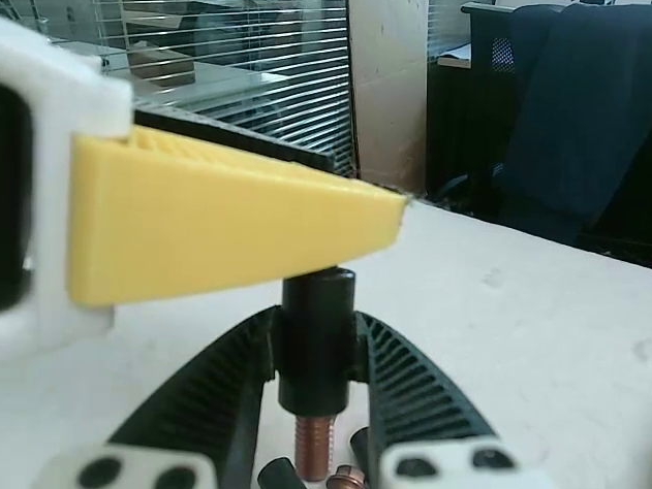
Tell me the distance between the camera and the black cylindrical sleeve at pixel <316, 353>. Reply in plain English. -> About 4.7 inches from the camera.
Give the depth of the surface at <34, 390> relative to the camera. Reply in plain English. -> Roughly 10.7 inches.
Measure how far the surface at <559, 104> and the black cylindrical sleeve at pixel <316, 353> are from each other. Reply in plain English. -> It comes to 19.9 inches.
